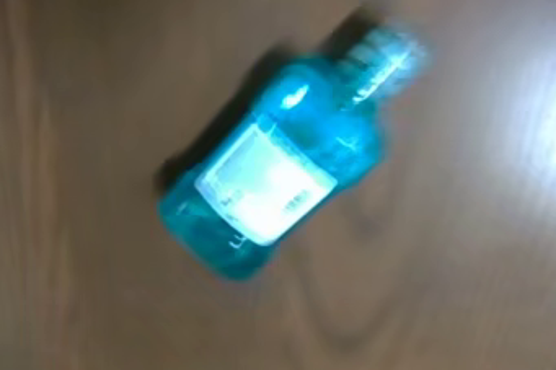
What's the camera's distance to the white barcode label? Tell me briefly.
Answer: Around 31 cm.
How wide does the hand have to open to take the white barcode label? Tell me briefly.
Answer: Approximately 6 cm.
